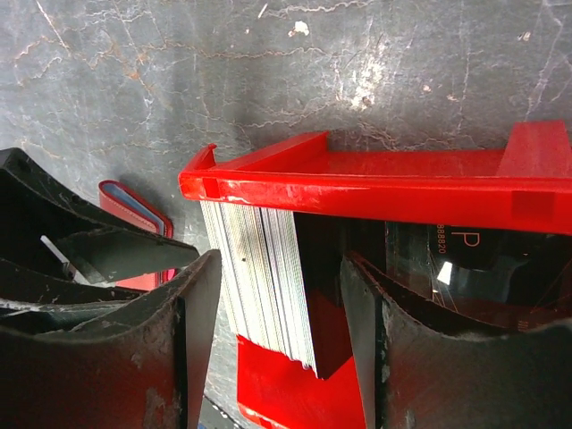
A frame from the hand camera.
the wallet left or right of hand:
left
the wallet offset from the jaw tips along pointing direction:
4.3 inches
